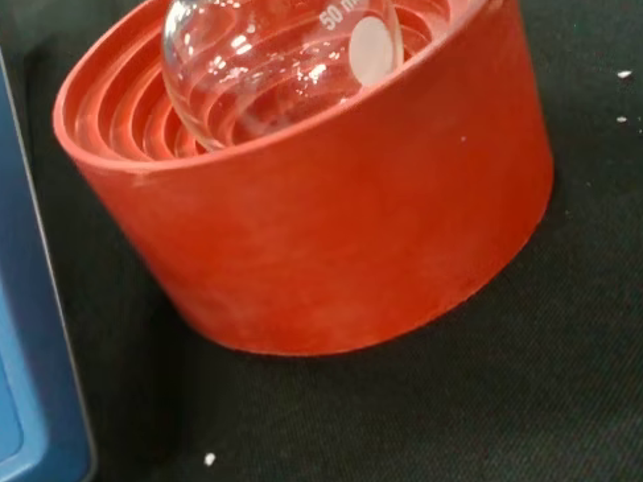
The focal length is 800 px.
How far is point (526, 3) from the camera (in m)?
0.23
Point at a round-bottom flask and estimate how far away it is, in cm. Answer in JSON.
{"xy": [279, 34], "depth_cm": 14.6}
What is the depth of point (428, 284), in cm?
14.6
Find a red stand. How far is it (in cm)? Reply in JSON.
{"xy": [321, 196], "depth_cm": 13.0}
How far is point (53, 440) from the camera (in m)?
0.13
